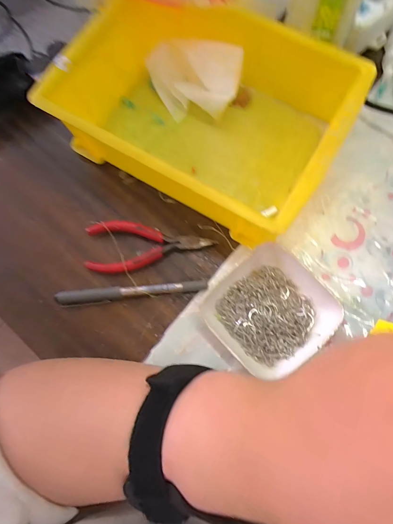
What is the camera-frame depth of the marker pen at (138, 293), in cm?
28.5
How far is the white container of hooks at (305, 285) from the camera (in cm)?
27.3
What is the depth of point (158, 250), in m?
0.285
